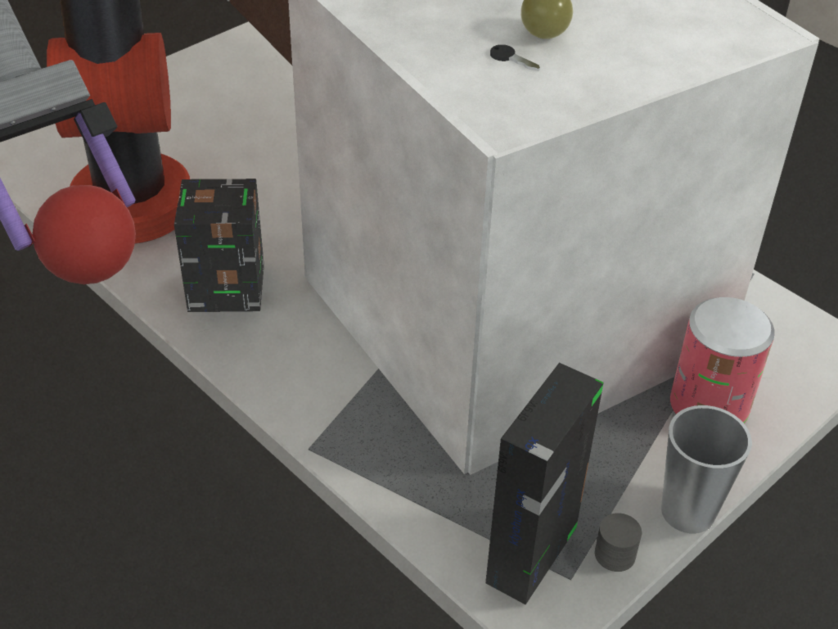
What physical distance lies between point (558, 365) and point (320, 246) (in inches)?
13.80

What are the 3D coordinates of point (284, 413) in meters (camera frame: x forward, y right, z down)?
(1.100, -0.125, 0.091)

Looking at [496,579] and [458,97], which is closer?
[458,97]

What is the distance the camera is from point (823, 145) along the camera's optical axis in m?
2.947

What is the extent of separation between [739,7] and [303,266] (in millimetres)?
515

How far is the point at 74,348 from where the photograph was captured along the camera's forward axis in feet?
7.812

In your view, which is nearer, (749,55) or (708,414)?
(749,55)

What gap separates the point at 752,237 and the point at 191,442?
4.560ft

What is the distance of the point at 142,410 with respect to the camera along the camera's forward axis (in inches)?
89.16

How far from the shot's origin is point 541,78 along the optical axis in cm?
88.8

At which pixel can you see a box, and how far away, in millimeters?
[220,245], 1136 millimeters

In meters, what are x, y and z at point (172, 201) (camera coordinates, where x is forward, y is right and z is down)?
(1.267, -0.264, -0.120)

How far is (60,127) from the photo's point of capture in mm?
1176

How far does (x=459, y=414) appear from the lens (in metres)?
1.013

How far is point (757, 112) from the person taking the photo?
94.8cm

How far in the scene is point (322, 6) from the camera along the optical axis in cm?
96.0

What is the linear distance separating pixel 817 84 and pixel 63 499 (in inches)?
86.33

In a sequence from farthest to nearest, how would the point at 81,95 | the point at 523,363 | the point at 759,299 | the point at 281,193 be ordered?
the point at 281,193
the point at 759,299
the point at 523,363
the point at 81,95
